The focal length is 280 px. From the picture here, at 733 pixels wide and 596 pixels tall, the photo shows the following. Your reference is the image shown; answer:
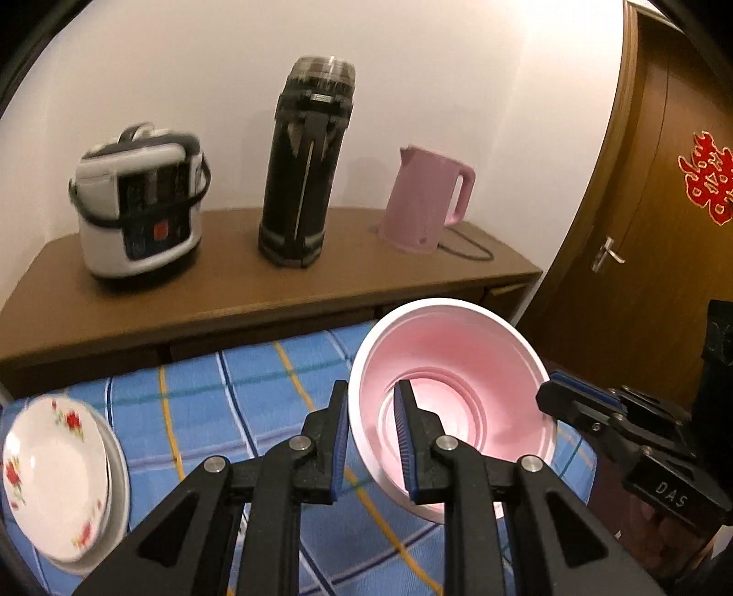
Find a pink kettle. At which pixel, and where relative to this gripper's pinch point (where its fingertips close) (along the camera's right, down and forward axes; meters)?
(422, 202), offset (0.113, -0.270, 0.414)

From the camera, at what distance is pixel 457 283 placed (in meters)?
0.57

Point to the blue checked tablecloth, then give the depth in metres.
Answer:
[238, 404], 0.275 metres

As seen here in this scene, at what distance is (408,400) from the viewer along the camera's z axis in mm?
105

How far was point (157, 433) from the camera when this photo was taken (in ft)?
0.69

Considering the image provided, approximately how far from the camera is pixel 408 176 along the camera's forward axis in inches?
20.81

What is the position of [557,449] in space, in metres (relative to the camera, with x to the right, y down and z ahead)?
(0.283, 0.199, 0.313)

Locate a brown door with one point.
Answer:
[664, 206]

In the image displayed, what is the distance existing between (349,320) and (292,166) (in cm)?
25.3

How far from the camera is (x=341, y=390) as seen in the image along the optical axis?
0.12m

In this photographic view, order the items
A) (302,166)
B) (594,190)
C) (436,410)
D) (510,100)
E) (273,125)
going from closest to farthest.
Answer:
1. (436,410)
2. (302,166)
3. (273,125)
4. (594,190)
5. (510,100)

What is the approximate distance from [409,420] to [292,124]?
0.38 metres

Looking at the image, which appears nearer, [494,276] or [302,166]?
[302,166]

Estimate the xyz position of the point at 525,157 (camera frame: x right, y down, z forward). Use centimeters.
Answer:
(57.9, -58.4, 79.6)

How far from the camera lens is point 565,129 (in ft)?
2.04

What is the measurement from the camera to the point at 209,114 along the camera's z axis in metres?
0.42

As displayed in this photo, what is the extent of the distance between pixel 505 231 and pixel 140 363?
1135 mm

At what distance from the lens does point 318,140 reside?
1.021 feet

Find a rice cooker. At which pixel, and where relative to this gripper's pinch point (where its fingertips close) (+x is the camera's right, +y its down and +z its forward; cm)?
(138, 211), offset (-27.2, -15.8, 10.1)

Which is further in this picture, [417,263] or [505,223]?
[505,223]

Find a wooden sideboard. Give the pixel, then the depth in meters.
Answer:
(229, 294), 0.347 meters

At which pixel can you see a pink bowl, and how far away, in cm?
(463, 394), 17.2 cm

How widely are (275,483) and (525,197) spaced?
108.9 cm
